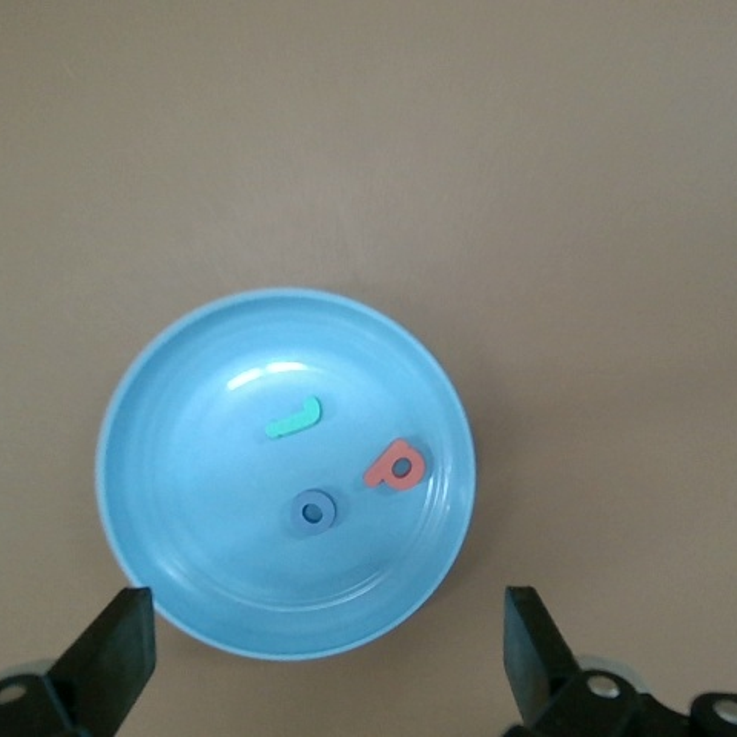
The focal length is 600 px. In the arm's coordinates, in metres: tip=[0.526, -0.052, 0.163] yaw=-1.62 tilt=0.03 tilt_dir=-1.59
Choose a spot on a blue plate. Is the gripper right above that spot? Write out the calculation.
Blue plate: pixel (132, 461)
Where the gripper would land: (341, 461)
Gap right in the picture ≈ -0.110 m
Gap up in the picture ≈ 0.006 m
Picture right, in the arm's axes = (cos(yaw), sin(yaw)) = (cos(-1.62), sin(-1.62)) = (-0.049, -0.999)
Picture up, in the arm's axes = (-sin(yaw), cos(yaw)) = (0.999, -0.049)
Move = gap right × picture right + gap up × picture up = -0.110 × (-0.049, -0.999) + 0.006 × (0.999, -0.049) = (0.011, 0.110) m
New position = tip + move = (0.526, -0.052) + (0.011, 0.110) = (0.537, 0.058) m
Length of the move = √(0.011² + 0.110²) = 0.111 m
Lined up (within 0.02 m)? 0.111 ≥ 0.02, so no
